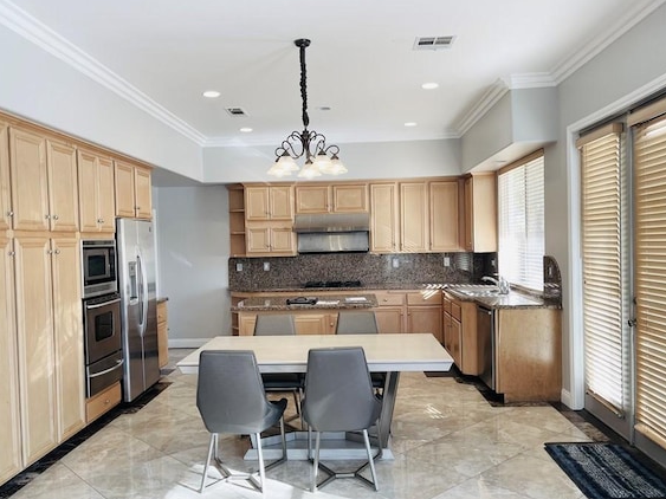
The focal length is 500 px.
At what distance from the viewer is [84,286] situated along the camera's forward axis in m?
3.77

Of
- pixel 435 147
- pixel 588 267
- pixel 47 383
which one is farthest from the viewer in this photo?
pixel 435 147

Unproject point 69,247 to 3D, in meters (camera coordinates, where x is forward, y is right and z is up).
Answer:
(3.57, -1.93, 0.01)

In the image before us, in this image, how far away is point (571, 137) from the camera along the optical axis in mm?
4050

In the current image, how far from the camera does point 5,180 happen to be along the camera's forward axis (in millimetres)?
2892

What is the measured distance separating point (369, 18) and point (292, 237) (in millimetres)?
3932

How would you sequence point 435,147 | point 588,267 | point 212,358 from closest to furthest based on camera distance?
point 212,358
point 588,267
point 435,147

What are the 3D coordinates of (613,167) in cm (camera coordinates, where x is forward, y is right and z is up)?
(354, 196, 58)

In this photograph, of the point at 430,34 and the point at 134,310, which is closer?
the point at 430,34

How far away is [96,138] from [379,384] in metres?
2.87

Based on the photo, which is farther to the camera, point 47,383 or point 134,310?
point 134,310

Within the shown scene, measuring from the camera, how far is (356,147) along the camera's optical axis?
654 cm

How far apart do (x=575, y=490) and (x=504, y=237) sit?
357 centimetres

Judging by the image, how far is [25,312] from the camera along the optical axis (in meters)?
3.04

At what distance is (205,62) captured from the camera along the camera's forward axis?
3665mm

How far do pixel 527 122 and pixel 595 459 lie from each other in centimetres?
268

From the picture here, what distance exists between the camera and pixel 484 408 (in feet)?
14.1

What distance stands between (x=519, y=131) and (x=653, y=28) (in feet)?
4.74

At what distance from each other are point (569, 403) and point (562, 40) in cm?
286

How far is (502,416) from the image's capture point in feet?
13.4

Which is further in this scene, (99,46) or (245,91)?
(245,91)

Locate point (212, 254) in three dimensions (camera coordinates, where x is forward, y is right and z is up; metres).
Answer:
(7.07, -1.73, -0.08)

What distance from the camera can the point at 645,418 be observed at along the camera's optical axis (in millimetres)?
3186
